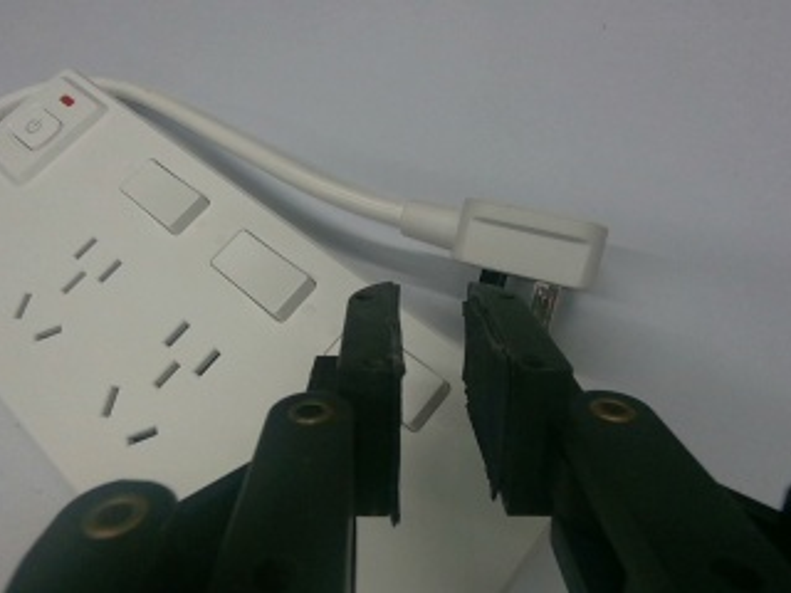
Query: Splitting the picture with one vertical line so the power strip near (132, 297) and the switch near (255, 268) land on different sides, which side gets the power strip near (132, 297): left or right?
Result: left
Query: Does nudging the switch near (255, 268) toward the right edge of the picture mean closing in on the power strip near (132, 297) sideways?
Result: no
